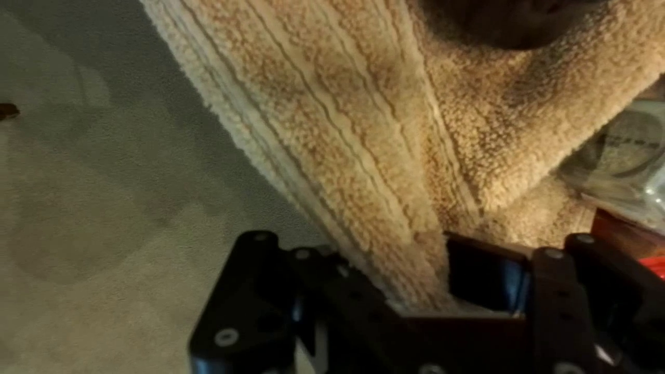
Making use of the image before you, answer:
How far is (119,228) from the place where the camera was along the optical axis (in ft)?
3.14

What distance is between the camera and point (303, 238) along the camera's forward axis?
1.02 m

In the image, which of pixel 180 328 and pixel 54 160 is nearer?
pixel 54 160

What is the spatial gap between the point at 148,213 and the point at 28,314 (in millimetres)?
428

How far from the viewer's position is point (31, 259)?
95.5 centimetres

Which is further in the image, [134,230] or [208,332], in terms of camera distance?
[134,230]

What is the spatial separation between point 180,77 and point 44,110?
0.31 m

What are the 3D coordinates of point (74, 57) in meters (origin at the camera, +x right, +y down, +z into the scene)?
(-0.574, -0.287, 0.839)

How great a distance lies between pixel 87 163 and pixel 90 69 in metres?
0.22

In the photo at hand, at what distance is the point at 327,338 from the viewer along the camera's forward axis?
0.09 meters

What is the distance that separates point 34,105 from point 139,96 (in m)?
0.23

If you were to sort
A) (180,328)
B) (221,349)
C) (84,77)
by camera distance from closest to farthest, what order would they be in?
(221,349), (84,77), (180,328)

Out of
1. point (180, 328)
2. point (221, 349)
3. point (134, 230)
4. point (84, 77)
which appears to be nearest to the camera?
point (221, 349)

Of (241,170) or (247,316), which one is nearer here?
(247,316)

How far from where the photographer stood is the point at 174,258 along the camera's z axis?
99.4 cm

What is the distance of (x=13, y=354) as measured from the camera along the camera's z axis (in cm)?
102.1

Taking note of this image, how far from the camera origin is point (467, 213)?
0.15 meters

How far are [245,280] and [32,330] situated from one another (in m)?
1.24

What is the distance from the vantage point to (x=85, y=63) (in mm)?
844

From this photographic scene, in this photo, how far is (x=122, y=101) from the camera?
87.5cm

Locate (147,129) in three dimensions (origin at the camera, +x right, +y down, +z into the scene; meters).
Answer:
(-0.442, -0.138, 0.898)

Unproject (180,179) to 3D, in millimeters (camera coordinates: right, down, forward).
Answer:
(-381, -21, 940)

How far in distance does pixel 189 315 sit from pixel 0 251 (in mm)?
478
